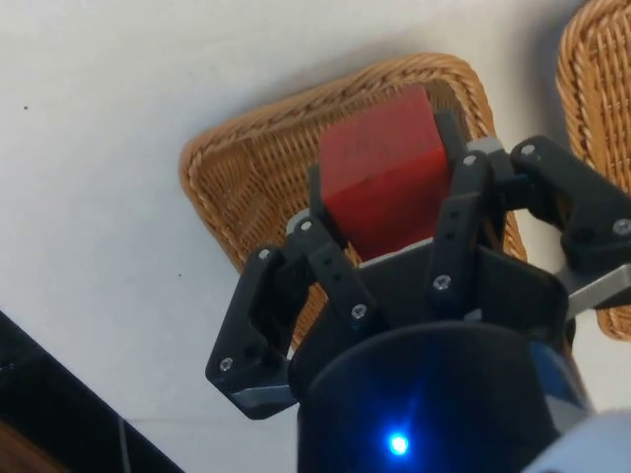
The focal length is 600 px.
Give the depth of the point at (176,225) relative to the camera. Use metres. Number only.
0.496

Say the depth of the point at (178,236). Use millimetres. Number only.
505

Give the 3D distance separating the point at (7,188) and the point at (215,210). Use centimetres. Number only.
18.8

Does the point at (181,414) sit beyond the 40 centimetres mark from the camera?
Yes.

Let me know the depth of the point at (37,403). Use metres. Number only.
0.729

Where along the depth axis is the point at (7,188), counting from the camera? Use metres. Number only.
0.475

